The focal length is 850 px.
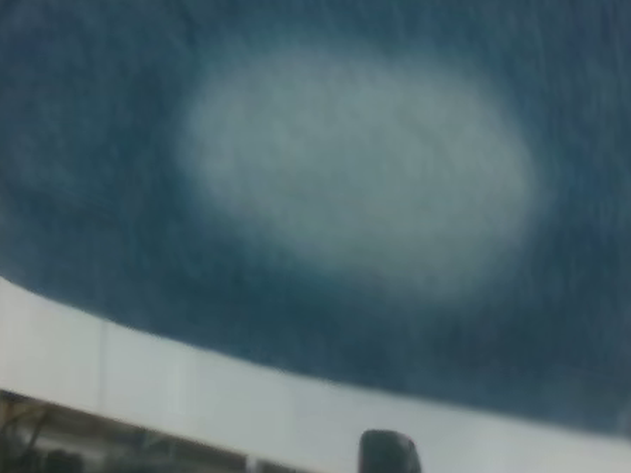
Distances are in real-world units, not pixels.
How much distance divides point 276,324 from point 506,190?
12.2cm

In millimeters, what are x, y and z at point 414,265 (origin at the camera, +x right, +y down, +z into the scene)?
(40, 12, 346)

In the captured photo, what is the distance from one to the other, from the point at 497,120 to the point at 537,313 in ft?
0.241

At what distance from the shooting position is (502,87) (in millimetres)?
325

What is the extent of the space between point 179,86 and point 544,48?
6.94 inches

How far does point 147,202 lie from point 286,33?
0.353ft

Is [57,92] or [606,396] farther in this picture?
[57,92]

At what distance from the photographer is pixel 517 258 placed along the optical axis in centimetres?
32.1

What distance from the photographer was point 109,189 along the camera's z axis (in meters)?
0.429

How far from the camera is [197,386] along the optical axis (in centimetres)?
41.6

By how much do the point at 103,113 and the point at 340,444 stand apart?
0.205 meters

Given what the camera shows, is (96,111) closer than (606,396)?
No

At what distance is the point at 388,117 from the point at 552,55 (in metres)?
0.070

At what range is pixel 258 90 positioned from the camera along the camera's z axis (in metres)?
0.392

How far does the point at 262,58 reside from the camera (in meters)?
0.390

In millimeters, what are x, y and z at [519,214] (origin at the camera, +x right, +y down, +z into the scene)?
(75, -8, 321)

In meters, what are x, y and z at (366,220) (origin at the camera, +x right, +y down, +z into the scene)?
(0.022, -0.007, 0.359)

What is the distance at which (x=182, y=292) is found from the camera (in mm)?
409

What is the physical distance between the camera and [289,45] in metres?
0.382

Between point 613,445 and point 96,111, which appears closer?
point 613,445

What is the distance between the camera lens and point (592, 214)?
307 millimetres
